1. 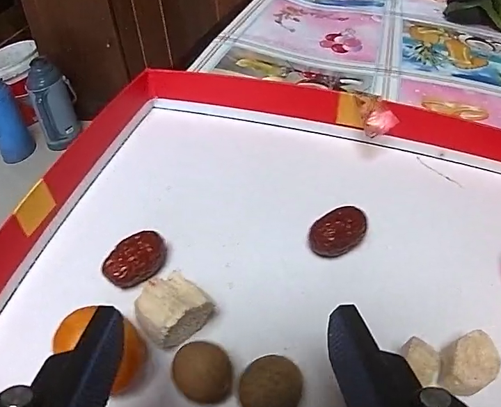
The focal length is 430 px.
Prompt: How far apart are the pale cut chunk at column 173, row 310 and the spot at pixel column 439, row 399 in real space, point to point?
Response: 10cm

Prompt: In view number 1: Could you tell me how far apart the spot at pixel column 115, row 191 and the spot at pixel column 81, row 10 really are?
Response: 140cm

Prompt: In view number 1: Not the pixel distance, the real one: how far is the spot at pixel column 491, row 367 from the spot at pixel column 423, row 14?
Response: 43cm

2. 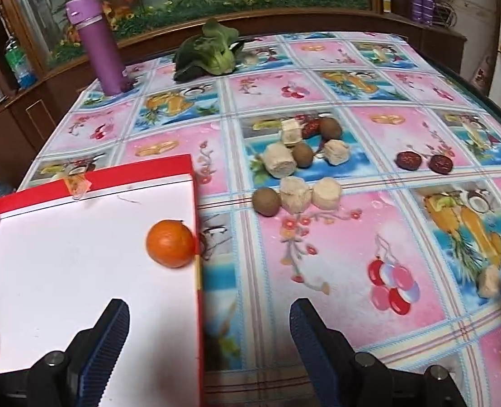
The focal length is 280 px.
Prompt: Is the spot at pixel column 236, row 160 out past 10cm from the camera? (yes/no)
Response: yes

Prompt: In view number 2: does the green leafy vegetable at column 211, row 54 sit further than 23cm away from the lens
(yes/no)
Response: yes

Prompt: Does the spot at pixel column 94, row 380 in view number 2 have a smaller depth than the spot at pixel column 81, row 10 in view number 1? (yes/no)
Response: yes

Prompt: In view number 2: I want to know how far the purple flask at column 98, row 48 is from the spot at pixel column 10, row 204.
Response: 34cm

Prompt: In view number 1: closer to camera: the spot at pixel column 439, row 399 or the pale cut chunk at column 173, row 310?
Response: the spot at pixel column 439, row 399

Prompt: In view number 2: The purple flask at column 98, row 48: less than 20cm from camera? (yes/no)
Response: no

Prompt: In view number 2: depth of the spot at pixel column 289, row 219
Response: 22cm

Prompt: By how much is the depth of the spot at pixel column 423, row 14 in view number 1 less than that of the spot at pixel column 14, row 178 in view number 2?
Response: 78cm

